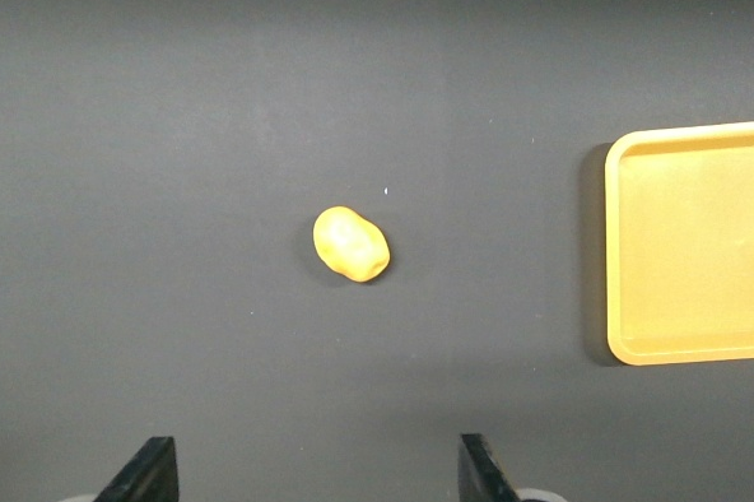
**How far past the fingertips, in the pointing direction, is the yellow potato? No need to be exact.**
0.38 m

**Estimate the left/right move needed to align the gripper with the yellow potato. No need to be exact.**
Right 0.01 m

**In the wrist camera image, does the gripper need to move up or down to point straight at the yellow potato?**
Up

